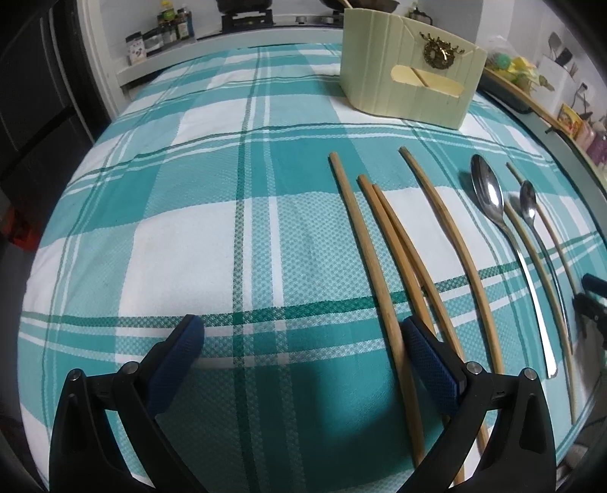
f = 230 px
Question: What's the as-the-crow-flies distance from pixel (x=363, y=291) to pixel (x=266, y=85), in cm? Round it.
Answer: 30 cm

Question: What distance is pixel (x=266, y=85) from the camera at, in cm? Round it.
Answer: 26 cm

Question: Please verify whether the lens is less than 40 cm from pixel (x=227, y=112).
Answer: yes

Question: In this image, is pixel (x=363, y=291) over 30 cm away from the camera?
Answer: no

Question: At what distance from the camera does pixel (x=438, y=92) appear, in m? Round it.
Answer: 0.18 m

